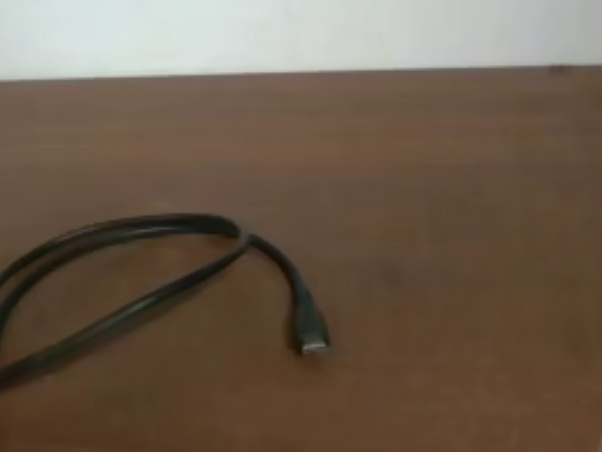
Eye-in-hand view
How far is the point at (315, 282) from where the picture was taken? 40.1cm from the camera.
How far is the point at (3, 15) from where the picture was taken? 62.0cm from the camera.
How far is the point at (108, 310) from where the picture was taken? 38.8cm from the camera.
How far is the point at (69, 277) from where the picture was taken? 41.1cm from the camera.
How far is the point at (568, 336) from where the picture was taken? 36.0cm from the camera.
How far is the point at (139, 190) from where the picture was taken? 48.4cm from the camera.
